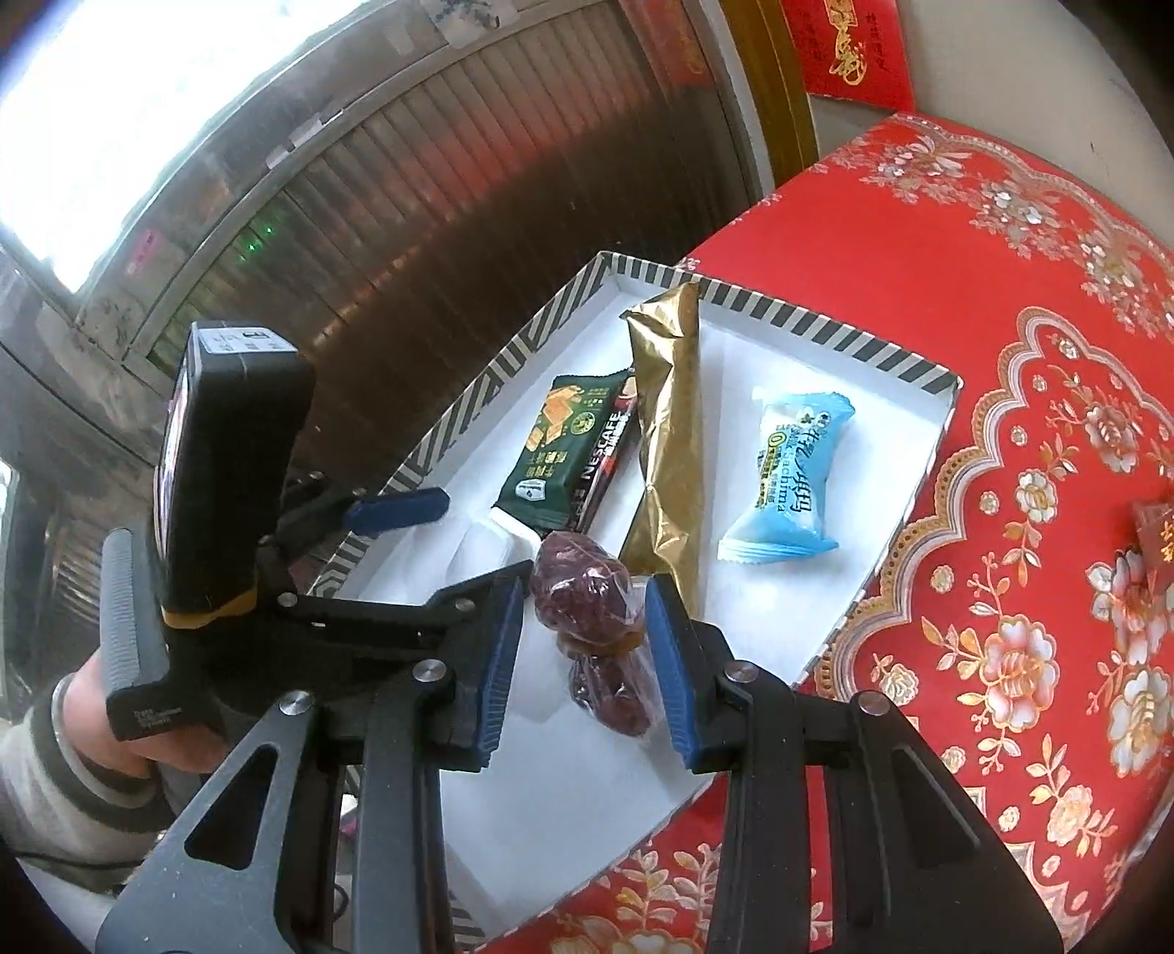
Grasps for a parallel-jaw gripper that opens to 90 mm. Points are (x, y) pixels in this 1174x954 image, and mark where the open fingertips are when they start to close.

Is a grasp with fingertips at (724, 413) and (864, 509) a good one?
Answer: No

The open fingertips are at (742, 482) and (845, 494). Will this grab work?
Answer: Yes

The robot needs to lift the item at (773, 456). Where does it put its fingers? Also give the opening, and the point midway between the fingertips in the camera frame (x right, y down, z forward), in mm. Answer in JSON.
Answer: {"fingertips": [[734, 470], [853, 484]], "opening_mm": 55, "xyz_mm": [92, -1, 182]}

